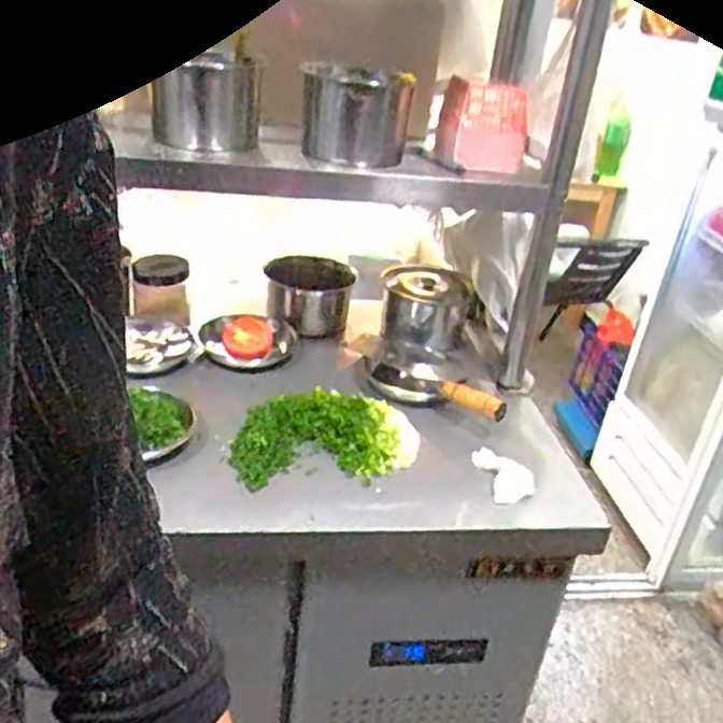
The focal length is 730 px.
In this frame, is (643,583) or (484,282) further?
(643,583)

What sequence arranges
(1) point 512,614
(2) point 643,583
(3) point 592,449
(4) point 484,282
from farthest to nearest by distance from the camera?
(3) point 592,449, (2) point 643,583, (4) point 484,282, (1) point 512,614

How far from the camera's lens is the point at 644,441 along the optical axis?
6.843 ft

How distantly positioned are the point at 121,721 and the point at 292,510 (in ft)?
1.42

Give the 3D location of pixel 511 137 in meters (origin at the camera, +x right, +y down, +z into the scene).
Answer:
(0.199, -0.298, 0.963)

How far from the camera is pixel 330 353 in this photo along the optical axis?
3.512 ft

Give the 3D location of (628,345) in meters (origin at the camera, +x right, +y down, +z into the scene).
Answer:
(0.872, -0.051, 2.366)

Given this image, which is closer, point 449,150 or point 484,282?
point 449,150

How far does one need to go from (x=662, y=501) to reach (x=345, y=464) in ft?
4.61

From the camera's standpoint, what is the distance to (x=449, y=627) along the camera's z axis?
0.87 meters

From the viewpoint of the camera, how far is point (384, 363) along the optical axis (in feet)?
3.50

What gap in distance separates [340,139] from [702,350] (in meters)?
1.39

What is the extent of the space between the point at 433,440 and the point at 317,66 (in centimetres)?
50.4

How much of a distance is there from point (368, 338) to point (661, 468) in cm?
123.7

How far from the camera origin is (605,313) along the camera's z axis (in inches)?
104.48

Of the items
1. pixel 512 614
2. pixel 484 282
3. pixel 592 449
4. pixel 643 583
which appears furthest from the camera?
pixel 592 449

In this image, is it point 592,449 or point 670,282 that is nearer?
point 670,282

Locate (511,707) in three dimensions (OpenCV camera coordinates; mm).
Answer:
(202, 467, 978)

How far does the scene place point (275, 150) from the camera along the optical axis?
0.96 metres

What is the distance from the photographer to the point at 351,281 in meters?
1.16

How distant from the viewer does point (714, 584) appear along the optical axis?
170.5cm

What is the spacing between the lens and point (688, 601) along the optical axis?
1725 millimetres

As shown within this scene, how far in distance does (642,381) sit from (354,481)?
1.57 metres
